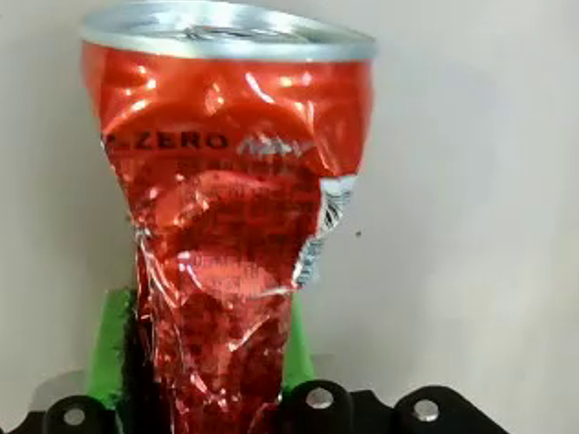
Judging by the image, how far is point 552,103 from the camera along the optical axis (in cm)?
15.8

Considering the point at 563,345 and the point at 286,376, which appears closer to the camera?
the point at 286,376

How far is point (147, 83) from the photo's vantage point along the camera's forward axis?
3.89 inches

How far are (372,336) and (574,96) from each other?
0.080 meters

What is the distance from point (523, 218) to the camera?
6.63 inches

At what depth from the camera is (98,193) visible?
0.475ft

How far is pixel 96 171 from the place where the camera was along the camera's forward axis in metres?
0.143

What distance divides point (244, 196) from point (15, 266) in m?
0.073

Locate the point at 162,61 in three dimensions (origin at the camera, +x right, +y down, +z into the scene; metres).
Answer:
(-0.019, -0.024, 0.098)

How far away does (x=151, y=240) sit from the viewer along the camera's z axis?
0.107 meters

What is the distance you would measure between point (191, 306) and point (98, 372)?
24 millimetres

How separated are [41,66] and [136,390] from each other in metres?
0.071

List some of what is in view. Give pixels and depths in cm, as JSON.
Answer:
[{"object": "red can", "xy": [220, 293], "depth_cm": 10.9}]

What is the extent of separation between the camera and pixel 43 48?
0.131 metres

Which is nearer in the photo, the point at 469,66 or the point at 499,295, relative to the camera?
the point at 469,66

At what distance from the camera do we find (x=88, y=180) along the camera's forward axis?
5.64 inches

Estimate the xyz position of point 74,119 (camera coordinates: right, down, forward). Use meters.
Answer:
(-0.046, -0.021, 0.138)

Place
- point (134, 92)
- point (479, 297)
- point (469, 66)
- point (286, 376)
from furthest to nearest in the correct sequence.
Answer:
point (479, 297) > point (469, 66) > point (286, 376) > point (134, 92)
